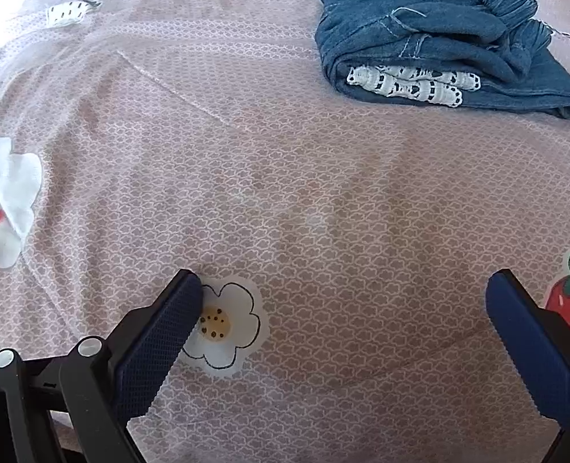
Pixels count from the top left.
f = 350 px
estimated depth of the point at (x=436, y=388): 10.6 centimeters
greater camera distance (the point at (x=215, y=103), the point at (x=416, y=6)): the point at (x=215, y=103)
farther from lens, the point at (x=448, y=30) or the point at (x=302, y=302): the point at (x=448, y=30)
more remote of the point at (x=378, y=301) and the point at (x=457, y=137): the point at (x=457, y=137)
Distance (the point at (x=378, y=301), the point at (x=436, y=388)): 3.9 centimeters
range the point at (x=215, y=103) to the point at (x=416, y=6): 11.5 centimeters
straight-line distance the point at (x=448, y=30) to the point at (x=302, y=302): 14.4 centimeters
